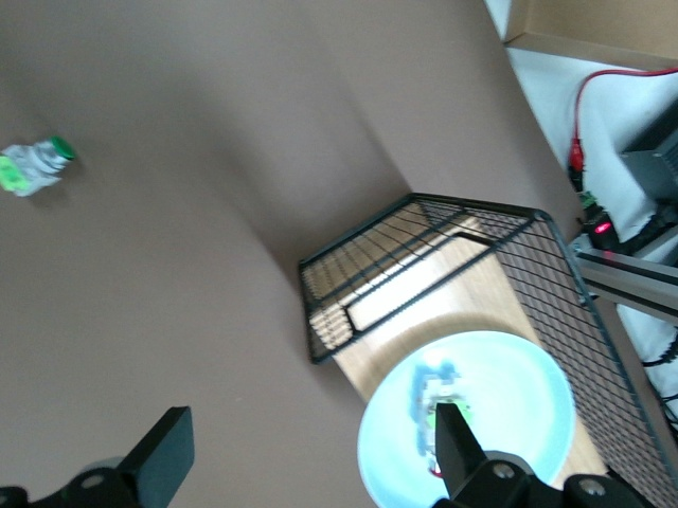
- Which one is less deep in the scene, the spot at pixel [136, 395] or the green-and-silver switch near [32, 165]? Tell me briefly.
- The green-and-silver switch near [32, 165] is the nearer one.
- What's the camera's distance to the spot at pixel [650, 367]? Tell me briefly.
- Roughly 55.4 cm.
- Determine whether the spot at pixel [27, 274] or the spot at pixel [459, 441] is closer to the camera. Tell me briefly.
- I'd say the spot at pixel [459, 441].
- What's the distance to the spot at pixel [424, 53] from the camera position? Tell me briefly.
- 43.8 cm, roughly.
